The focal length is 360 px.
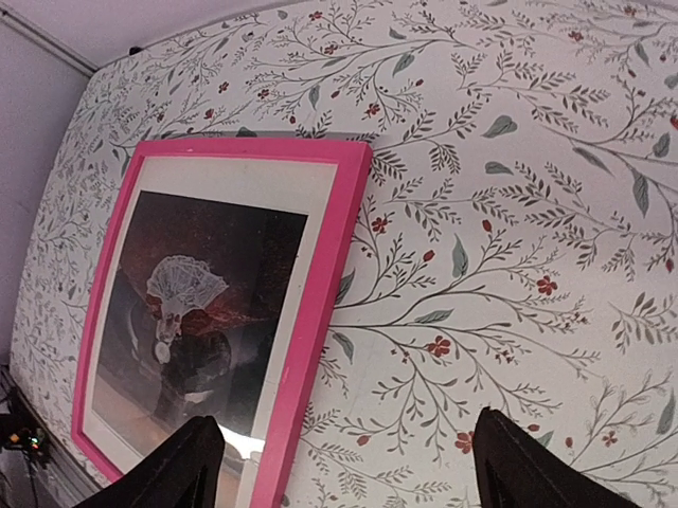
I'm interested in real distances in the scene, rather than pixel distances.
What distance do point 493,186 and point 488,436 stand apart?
0.217 metres

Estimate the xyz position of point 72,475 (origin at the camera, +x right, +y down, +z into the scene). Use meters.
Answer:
(-0.419, 0.349, 0.378)

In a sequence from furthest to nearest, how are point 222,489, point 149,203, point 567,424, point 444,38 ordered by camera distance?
point 149,203 → point 444,38 → point 222,489 → point 567,424

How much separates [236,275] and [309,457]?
0.564 ft

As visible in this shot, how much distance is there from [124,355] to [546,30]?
22.53 inches

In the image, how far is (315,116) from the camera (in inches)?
13.34

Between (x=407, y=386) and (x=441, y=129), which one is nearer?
(x=407, y=386)

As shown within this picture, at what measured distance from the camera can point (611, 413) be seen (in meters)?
0.190

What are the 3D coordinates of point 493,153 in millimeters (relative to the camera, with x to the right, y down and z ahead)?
(122, -79, 266)

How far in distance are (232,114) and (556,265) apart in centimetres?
36.3

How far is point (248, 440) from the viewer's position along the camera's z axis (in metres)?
0.278

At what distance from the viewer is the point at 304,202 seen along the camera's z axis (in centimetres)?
30.9

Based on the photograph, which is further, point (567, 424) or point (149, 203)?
point (149, 203)

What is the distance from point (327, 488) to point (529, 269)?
234 millimetres

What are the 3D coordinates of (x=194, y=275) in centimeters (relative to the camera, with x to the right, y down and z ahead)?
(-14.6, 2.3, 33.9)

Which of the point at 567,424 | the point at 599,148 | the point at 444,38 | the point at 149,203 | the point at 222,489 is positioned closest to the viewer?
the point at 567,424

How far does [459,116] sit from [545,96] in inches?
3.20

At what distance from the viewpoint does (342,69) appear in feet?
1.121

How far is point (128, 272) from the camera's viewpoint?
0.381m

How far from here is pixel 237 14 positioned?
445 millimetres

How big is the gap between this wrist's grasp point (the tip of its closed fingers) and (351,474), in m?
0.199

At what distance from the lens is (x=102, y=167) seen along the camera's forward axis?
48.5cm

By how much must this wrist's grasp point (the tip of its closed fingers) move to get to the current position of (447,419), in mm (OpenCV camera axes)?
(76, 69, 142)

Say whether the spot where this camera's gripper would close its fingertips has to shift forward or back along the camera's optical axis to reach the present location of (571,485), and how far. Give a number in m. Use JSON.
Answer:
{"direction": "back", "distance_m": 0.043}

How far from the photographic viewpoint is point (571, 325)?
0.217m

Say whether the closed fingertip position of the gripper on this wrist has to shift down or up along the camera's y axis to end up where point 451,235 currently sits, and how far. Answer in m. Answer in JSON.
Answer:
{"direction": "up", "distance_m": 0.065}
